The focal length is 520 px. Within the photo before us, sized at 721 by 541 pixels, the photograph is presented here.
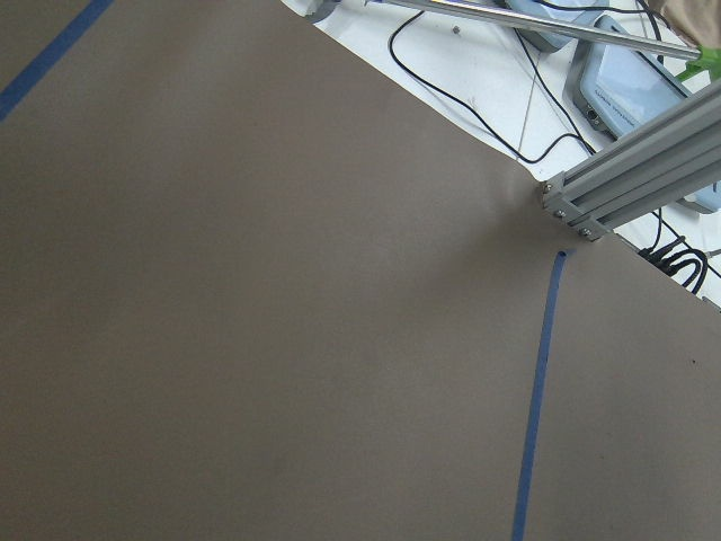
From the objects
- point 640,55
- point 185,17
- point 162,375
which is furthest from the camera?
point 640,55

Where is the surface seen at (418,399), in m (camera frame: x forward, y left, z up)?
(0.352, -0.039, -0.084)

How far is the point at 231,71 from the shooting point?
0.367 m

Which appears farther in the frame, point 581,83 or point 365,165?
point 581,83

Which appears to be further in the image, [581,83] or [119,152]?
[581,83]

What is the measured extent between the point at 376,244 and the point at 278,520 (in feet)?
0.621

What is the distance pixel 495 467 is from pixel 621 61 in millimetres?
708

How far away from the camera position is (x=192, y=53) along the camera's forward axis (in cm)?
35.7

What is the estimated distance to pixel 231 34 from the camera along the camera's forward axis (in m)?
0.377

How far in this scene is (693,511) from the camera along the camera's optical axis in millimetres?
440

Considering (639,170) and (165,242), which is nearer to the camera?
(165,242)

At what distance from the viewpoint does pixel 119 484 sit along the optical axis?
257 mm

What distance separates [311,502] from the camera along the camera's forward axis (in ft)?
0.975

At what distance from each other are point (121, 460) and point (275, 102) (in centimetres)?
25.2

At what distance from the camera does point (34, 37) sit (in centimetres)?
30.9

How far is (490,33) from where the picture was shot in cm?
71.4

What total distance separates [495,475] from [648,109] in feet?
2.233

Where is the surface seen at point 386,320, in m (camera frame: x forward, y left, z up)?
(0.361, -0.018, -0.032)

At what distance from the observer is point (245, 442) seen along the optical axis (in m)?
0.291

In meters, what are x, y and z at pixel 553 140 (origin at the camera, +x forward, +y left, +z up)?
(0.701, -0.258, 0.178)

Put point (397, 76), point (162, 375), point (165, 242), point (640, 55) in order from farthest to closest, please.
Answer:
point (640, 55) → point (397, 76) → point (165, 242) → point (162, 375)

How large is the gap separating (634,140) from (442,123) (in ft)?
0.495

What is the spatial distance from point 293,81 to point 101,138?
0.145 metres
